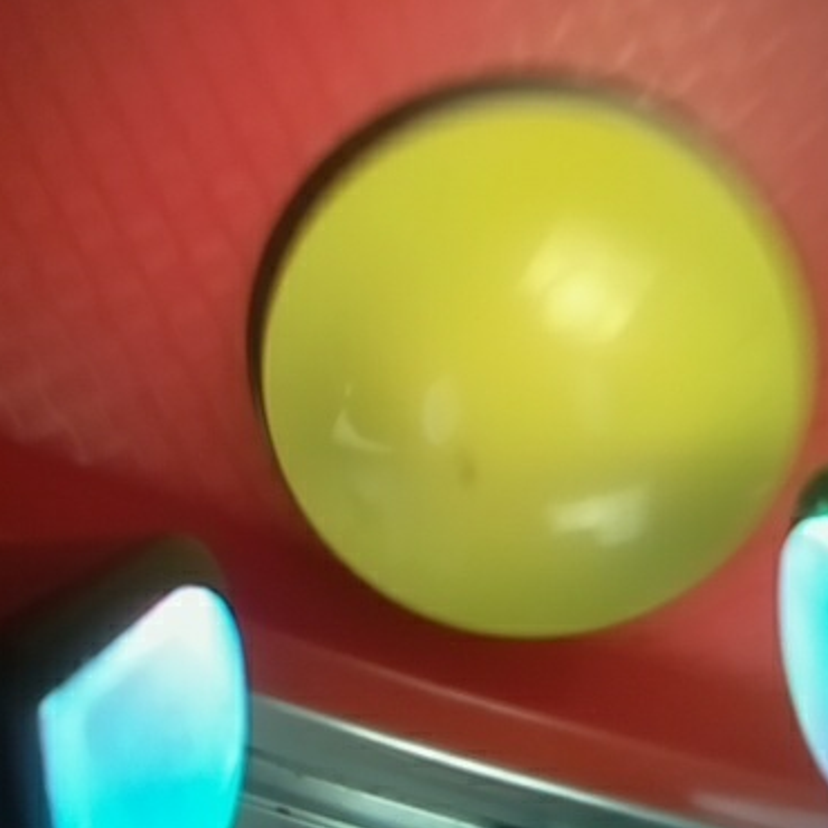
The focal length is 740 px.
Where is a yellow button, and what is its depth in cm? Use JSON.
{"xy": [540, 359], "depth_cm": 8.9}
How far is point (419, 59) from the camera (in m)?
0.12
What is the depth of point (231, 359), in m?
0.12
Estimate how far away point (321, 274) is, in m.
0.09
